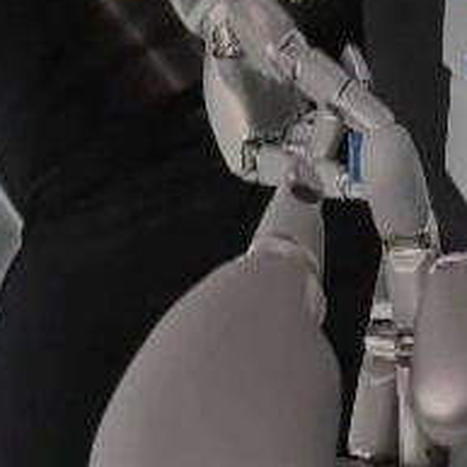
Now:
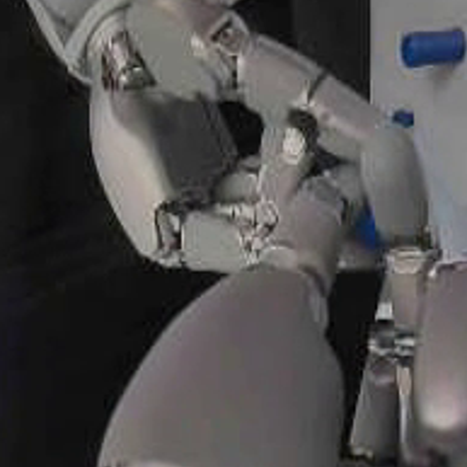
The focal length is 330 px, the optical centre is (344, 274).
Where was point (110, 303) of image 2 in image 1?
[170, 250]
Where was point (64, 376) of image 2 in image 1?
[123, 316]
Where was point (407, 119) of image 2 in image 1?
out of view
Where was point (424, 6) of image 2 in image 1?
out of view
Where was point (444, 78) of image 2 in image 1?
out of view
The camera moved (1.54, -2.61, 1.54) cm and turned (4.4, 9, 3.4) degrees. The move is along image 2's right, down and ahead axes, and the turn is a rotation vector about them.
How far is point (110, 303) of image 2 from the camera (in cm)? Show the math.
Match in image 1: (170, 250)
Lens distortion: too large to triangulate
Estimated depth ~ 87.0 cm
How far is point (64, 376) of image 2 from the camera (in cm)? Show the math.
Match in image 1: (123, 316)
Lens distortion: too large to triangulate
Estimated depth ~ 72.5 cm
